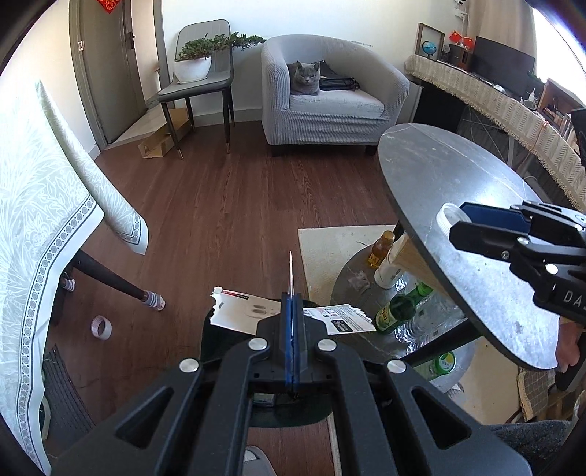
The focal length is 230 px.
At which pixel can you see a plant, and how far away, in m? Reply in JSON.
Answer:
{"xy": [194, 69], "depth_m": 0.843}

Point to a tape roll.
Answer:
[101,327]

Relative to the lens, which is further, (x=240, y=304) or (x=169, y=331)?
(x=169, y=331)

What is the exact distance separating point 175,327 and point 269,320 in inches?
25.57

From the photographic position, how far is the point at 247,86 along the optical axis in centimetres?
124.9

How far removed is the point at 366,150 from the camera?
1210 mm

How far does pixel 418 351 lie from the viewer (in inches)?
10.90

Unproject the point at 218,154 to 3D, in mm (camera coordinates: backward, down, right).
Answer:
(-1171, -502, -414)

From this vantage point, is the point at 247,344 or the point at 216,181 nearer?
the point at 247,344

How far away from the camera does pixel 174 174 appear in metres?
1.065

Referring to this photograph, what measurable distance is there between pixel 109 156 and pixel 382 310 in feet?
6.806

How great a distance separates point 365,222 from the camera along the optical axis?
879 mm

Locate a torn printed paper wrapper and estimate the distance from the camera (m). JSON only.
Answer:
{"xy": [240, 315], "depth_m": 0.131}

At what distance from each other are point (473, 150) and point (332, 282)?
22.11 inches

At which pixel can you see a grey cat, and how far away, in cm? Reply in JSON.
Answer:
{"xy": [304, 78], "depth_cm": 76.1}

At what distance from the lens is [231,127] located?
1394mm

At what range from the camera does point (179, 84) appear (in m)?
0.899

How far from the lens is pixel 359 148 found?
1.262 metres

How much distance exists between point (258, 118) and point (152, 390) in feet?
5.642

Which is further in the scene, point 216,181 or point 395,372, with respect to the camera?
point 216,181

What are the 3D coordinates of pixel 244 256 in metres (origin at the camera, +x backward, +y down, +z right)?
(-0.765, 0.049, -0.159)

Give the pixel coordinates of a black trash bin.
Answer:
(219, 340)
